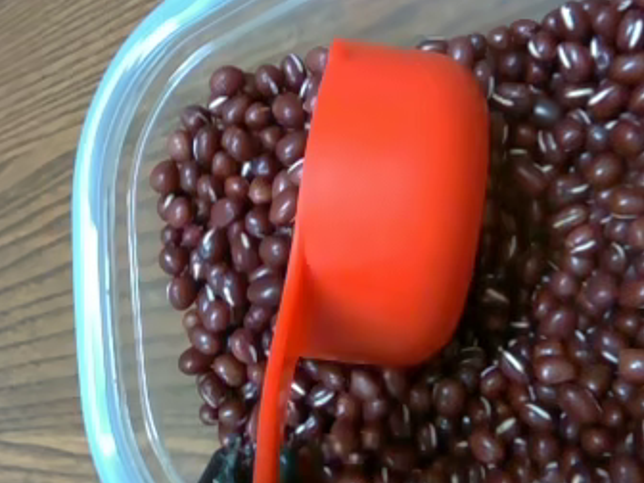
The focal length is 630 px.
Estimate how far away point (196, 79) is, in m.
0.129
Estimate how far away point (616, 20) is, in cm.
11.3
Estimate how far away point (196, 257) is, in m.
0.135
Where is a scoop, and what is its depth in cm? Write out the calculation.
Position in the image: (395, 152)
Edges: (288, 267), (464, 299)
Size in pixels = √((464 - 288)² + (299 - 267)²) = 179 px
Actual size ≈ 3.0 cm
Distance = focal length · actual size / size in pixels = 630 · 3.0 / 179 = 10.6 cm
